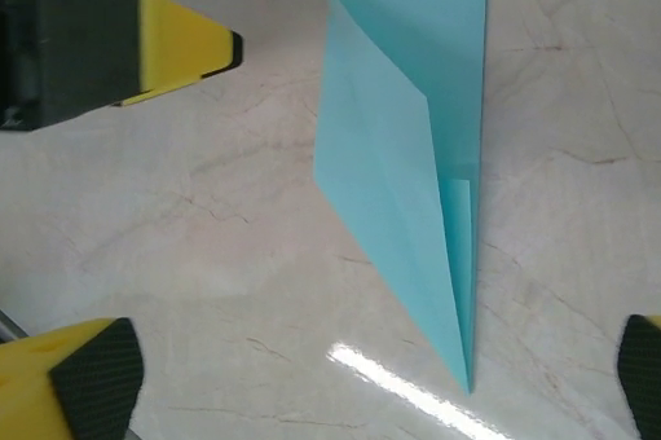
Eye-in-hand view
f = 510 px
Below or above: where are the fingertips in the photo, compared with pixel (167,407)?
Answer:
above
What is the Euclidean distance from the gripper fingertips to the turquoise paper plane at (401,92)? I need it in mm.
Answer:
161
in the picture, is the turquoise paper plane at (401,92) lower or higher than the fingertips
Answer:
higher
